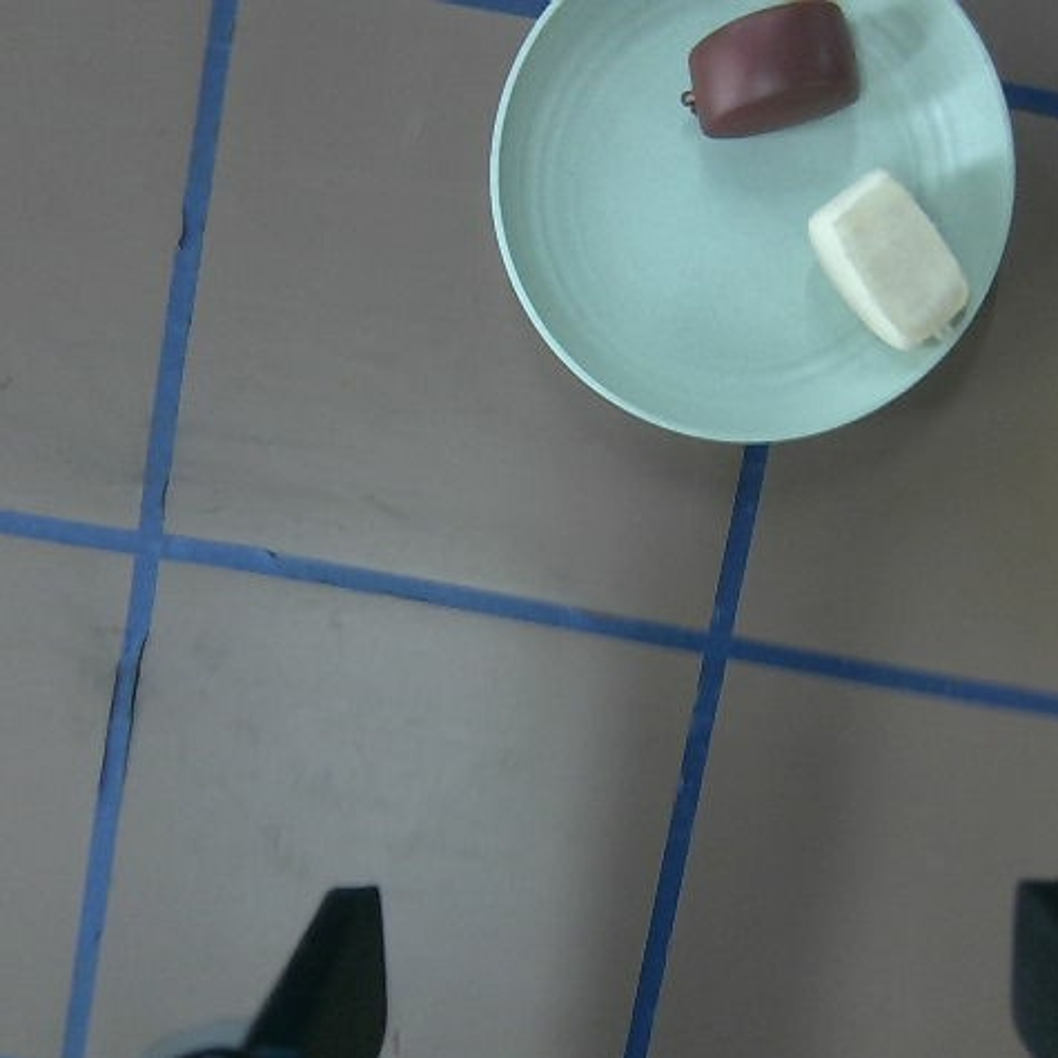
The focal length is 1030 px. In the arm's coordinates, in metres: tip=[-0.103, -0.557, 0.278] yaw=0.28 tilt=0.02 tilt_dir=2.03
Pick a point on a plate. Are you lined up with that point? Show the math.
Plate: pixel (653, 239)
Spot straight below the gripper: (645, 622)
Gap right in the picture ≈ 0.004 m
Gap up in the picture ≈ 0.156 m
Picture right, in the arm's axes = (cos(yaw), sin(yaw)) = (cos(0.28), sin(0.28)) = (0.961, 0.276)
Picture up, in the arm's axes = (-sin(yaw), cos(yaw)) = (-0.276, 0.961)
Move = gap right × picture right + gap up × picture up = 0.004 × (0.961, 0.276) + 0.156 × (-0.276, 0.961) = (-0.039, 0.151) m
Target = tip + move = (-0.103, -0.557) + (-0.039, 0.151) = (-0.142, -0.406) m
Distance to move = √((-0.039)² + 0.151²) = 0.156 m
Lined up (within 0.02 m)? 0.156 ≥ 0.02, so no
